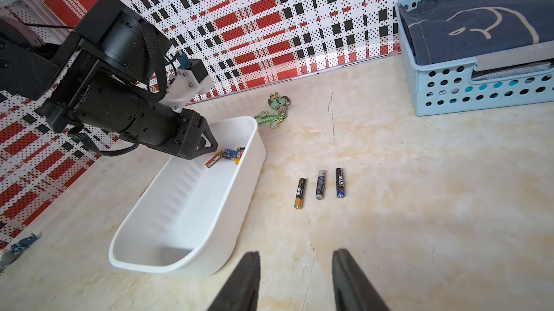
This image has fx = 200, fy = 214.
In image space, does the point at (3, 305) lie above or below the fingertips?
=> Below.
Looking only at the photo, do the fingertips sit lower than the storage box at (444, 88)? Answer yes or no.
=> Yes.
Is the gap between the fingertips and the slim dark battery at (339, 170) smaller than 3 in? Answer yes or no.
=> No.
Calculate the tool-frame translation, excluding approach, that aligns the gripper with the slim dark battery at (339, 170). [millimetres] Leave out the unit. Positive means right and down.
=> (63, 66)
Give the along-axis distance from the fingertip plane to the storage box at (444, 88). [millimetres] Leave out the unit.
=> 221
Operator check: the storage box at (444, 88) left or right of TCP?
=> right
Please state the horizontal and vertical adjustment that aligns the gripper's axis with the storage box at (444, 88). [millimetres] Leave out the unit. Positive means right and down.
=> (201, -35)
